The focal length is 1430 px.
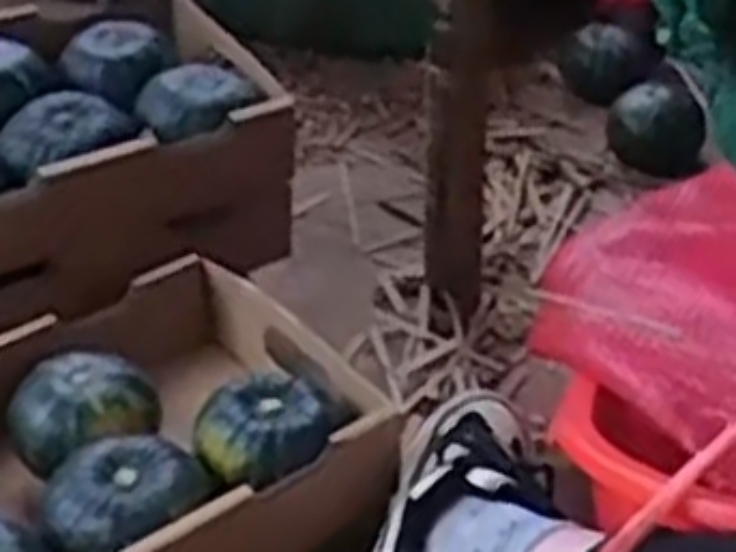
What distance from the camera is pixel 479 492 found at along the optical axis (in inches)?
32.28

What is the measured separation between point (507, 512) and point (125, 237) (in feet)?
1.211

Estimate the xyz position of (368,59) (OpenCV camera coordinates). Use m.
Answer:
(0.001, -0.230, 1.524)

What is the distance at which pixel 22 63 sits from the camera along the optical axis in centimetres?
106.0

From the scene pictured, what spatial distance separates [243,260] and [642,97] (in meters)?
0.448

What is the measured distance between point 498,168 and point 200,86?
366mm

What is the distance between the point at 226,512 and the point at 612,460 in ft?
0.690

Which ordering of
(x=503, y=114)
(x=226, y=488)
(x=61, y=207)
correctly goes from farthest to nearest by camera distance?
(x=503, y=114) → (x=61, y=207) → (x=226, y=488)

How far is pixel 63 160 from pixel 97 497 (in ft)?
0.865

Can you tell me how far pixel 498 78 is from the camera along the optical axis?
145.3cm

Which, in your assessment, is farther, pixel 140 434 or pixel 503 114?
pixel 503 114

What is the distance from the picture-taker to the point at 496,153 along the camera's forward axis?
4.409 ft

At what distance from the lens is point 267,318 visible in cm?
96.6

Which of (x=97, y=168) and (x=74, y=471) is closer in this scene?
(x=74, y=471)

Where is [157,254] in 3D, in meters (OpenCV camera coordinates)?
(-0.148, -0.015, 1.038)

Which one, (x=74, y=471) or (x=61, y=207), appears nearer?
(x=74, y=471)

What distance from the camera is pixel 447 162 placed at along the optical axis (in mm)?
1085

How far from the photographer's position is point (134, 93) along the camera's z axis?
1073mm

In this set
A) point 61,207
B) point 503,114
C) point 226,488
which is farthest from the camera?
point 503,114

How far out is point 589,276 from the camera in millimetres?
1050

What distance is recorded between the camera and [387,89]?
1.467 m

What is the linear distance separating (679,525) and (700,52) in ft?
0.789

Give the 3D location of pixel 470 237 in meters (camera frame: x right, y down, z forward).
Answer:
(0.080, -0.030, 1.104)
